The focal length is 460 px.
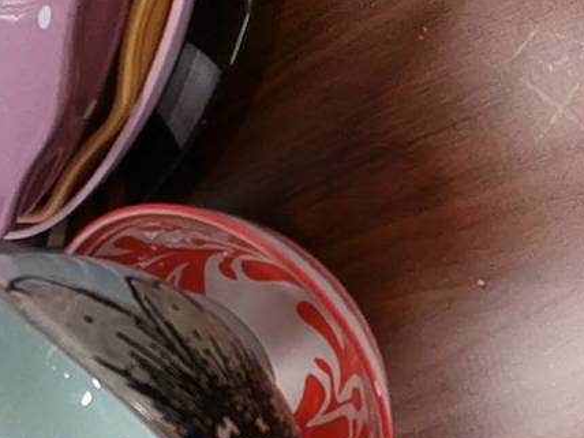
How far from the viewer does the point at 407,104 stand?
0.446 feet

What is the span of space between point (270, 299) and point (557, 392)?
10.3 cm

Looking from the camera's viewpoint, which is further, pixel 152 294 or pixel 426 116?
pixel 426 116

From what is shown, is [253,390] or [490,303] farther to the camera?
[490,303]

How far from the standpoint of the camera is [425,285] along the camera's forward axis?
14.3cm

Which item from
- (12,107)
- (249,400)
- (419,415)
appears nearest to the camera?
(249,400)

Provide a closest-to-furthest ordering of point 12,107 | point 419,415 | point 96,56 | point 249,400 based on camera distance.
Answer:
1. point 249,400
2. point 96,56
3. point 12,107
4. point 419,415

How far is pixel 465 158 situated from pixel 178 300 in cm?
9.5

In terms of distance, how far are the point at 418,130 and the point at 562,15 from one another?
0.06m

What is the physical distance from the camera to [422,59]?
13.1 cm

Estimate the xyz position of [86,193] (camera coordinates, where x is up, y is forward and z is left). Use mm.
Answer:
(10, 140, 67)

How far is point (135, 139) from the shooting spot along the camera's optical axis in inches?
5.46

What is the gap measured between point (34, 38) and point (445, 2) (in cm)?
12.3

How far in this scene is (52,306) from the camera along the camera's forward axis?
60mm

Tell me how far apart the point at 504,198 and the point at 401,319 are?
5.3 centimetres

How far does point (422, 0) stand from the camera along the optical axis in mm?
128

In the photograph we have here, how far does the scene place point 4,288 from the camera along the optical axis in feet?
0.20

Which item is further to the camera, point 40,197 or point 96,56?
point 40,197

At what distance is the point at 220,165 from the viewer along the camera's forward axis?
0.541 ft

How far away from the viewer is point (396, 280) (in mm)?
147

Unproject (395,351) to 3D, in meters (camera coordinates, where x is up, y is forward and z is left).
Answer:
(-0.045, 0.151, -0.036)

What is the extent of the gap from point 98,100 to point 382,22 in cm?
8.7

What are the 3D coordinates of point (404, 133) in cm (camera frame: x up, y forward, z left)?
(2.7, 13.8, -3.4)
